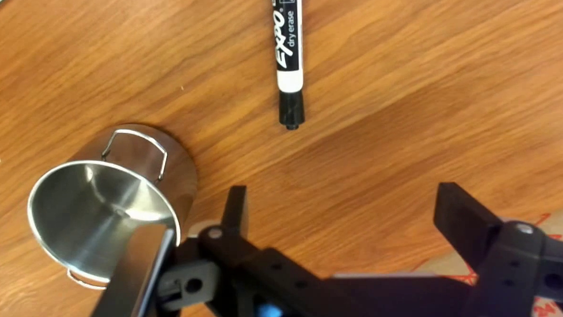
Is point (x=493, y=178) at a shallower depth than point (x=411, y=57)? No
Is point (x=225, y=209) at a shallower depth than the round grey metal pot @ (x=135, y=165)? Yes
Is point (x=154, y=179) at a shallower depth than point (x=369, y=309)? No
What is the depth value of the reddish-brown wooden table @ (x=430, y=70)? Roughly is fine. 24 cm
